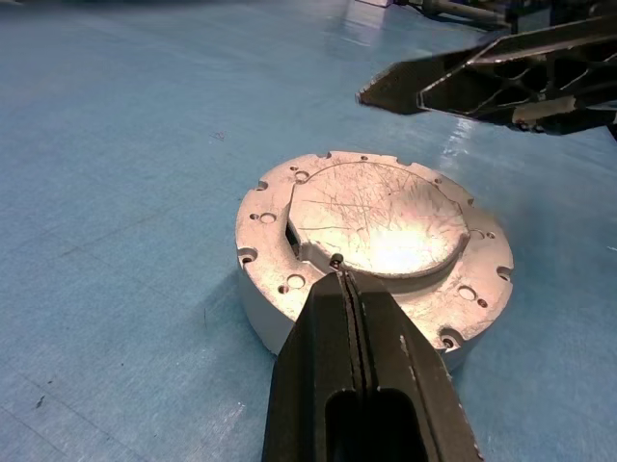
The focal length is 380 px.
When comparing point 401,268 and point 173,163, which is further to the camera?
point 173,163

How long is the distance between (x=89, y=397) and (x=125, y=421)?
1.3cm

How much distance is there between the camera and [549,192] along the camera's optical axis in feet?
0.85

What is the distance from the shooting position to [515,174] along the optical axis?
0.893ft

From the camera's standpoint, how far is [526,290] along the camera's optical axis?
173mm

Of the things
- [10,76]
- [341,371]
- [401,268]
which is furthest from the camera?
[10,76]

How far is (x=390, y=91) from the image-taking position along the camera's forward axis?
0.458 ft

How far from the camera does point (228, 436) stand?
103mm

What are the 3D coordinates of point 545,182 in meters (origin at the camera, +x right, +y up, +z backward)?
(0.168, 0.038, -0.271)

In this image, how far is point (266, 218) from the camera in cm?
12.4

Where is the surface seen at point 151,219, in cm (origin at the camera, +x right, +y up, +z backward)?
(-7.0, 0.6, -16.7)

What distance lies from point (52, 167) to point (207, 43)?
0.27 m

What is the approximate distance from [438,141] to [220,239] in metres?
0.20

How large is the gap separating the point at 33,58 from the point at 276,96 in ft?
0.60

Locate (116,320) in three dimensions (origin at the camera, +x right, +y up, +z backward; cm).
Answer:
(-6.4, -2.8, -12.4)

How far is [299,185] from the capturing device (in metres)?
0.13

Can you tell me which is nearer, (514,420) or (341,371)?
(341,371)

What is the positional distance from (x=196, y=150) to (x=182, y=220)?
0.07 meters

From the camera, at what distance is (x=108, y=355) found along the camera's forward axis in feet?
0.38

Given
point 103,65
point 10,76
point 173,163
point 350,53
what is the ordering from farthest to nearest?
point 350,53 > point 103,65 > point 10,76 > point 173,163

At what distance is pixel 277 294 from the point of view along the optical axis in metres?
0.10

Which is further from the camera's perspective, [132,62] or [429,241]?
[132,62]

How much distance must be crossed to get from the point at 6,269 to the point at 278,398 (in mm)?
122
